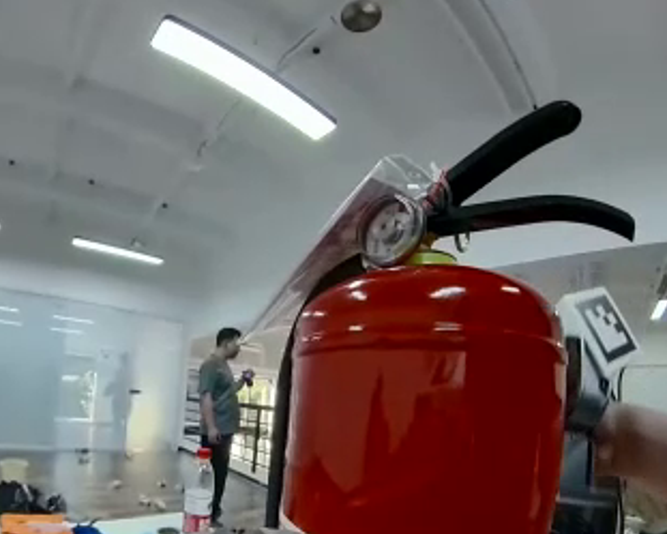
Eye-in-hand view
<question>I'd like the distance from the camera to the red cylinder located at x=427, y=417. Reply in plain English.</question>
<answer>The depth is 100 mm.</answer>
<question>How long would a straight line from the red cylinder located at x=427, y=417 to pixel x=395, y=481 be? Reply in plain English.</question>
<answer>~24 mm</answer>
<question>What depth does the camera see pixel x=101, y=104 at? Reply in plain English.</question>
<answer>Approximately 2571 mm.</answer>
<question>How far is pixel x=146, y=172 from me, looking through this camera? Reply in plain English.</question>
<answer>It's about 3435 mm away.</answer>
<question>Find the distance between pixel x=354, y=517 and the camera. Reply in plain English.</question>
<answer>The depth is 92 mm.</answer>
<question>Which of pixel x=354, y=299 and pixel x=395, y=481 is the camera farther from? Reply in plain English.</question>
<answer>Pixel x=354, y=299 is further.</answer>
